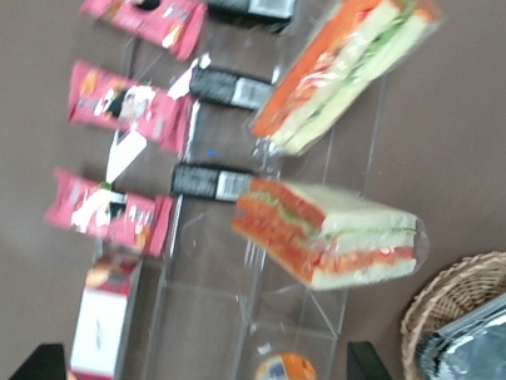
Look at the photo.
Q1. Looking at this frame, should the TCP go left to align with the sandwich at (x=333, y=237)? Return a boolean.
A1. False

Q2. What's the distance from my viewpoint to the sandwich at (x=333, y=237), in centimetres? Leave out the unit.
A2. 29.0

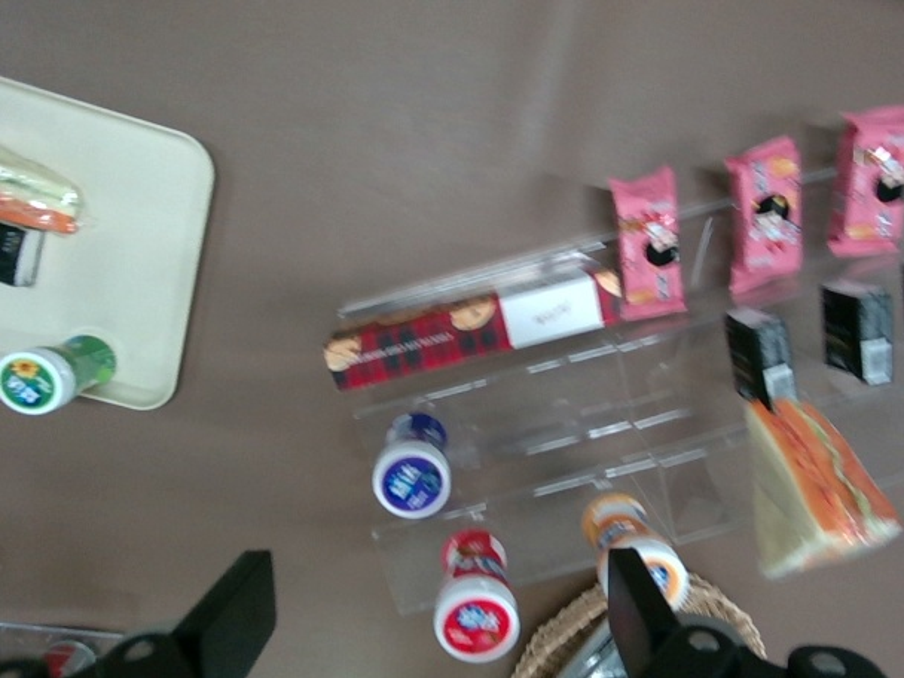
Q3. Looking at this frame, should the TCP go left to align with the sandwich at (x=821, y=512)? Return a boolean.
A3. False

Q4. What's the distance from my viewpoint to the sandwich at (x=821, y=512), in centimetres? Leave out the unit.
A4. 35.9

